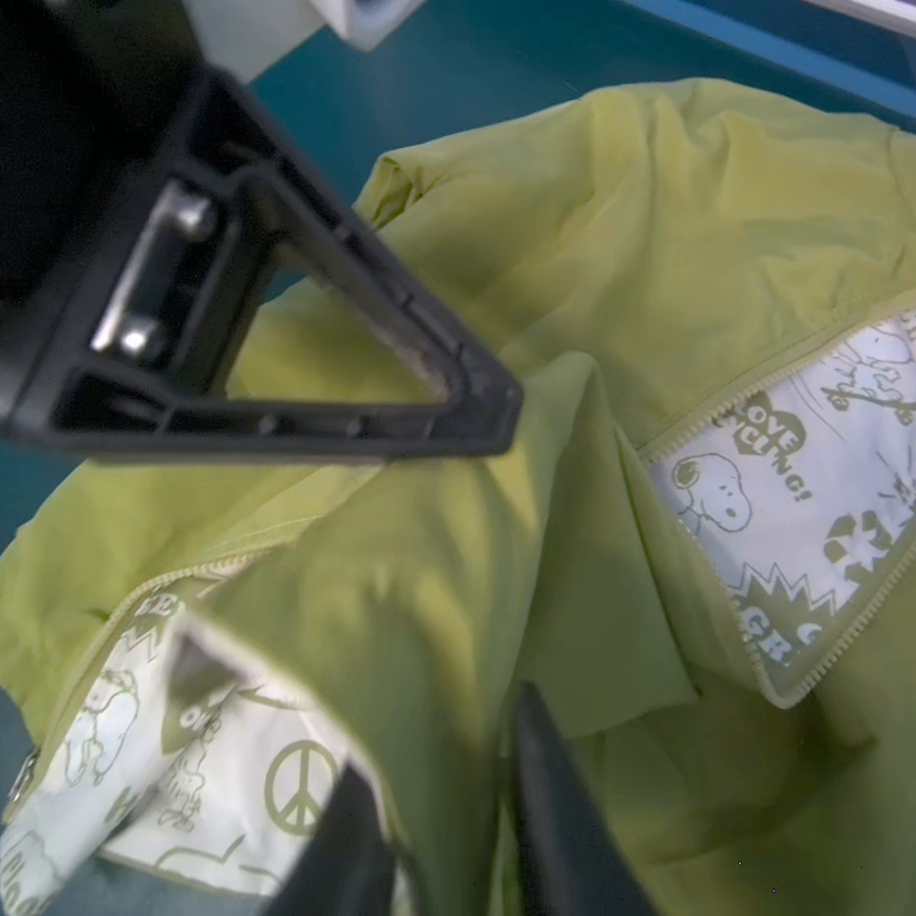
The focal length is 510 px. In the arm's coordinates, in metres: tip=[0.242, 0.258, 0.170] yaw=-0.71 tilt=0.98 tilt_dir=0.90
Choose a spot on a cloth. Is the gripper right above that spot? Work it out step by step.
Cloth: at (679, 240)
Spot straight below the gripper: (441, 714)
Error right in the picture ≈ 0.123 m
Error up in the picture ≈ 0.211 m
Picture right, in the arm's axes = (cos(yaw), sin(yaw)) = (cos(-0.71), sin(-0.71)) = (0.758, -0.652)
Picture up, in the arm's axes = (-sin(yaw), cos(yaw)) = (0.652, 0.758)
Move = error right × picture right + error up × picture up = 0.123 × (0.758, -0.652) + 0.211 × (0.652, 0.758) = (0.231, 0.080) m
New position = tip + move = (0.242, 0.258) + (0.231, 0.080) = (0.473, 0.338) m
Distance to move = √(0.231² + 0.080²) = 0.244 m
Lined up (within 0.02 m)? 0.244 ≥ 0.02, so no
